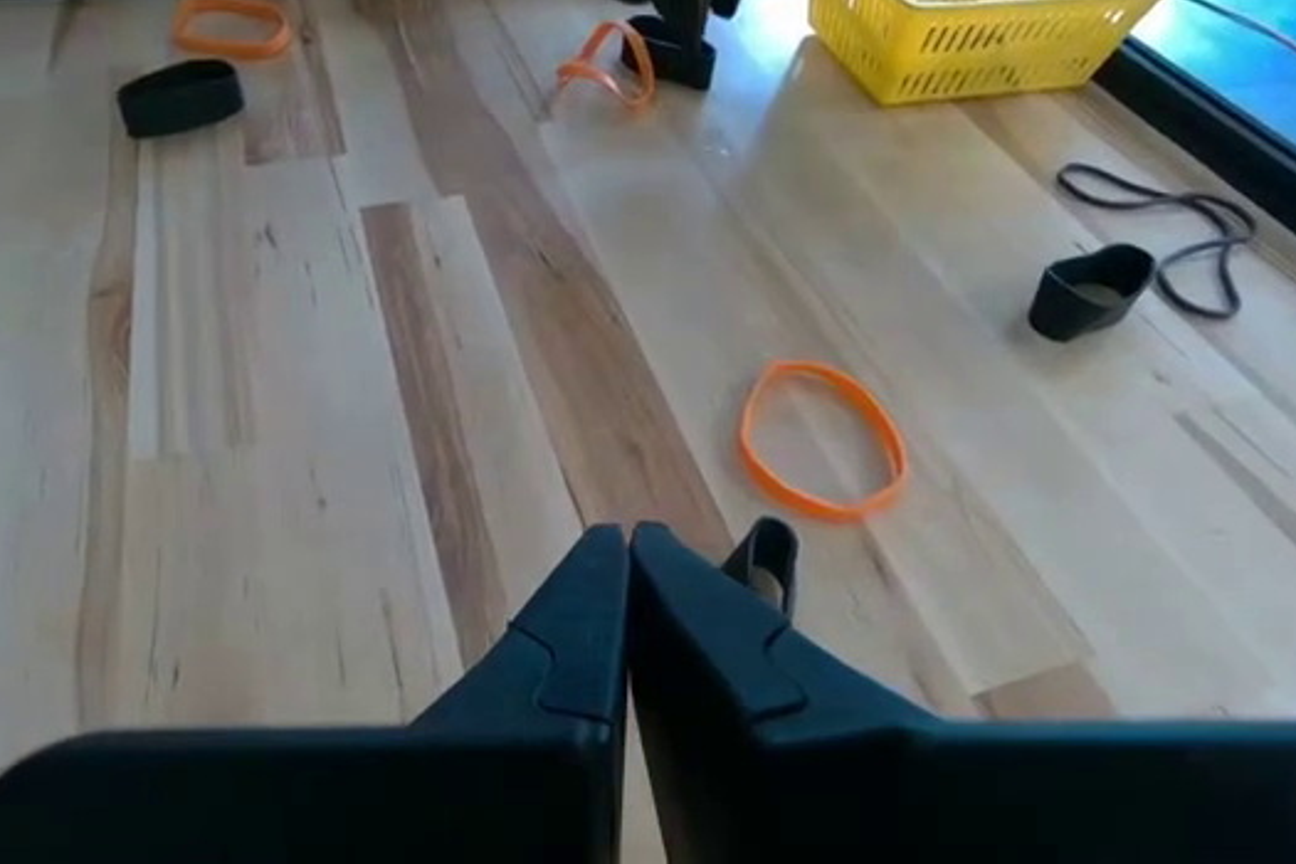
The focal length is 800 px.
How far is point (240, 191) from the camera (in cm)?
33.6
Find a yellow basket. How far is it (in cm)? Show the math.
Pixel: (934, 35)
Edge pixels: (823, 39), (1119, 39)
Size in the image = 1119 − 823 = 296 px
Real size ≈ 14.5 cm
Distance from the camera = focal length × real size ÷ size in the image = 800 × 14.5 ÷ 296 = 39.2 cm
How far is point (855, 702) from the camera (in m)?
0.061
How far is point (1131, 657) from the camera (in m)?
0.228
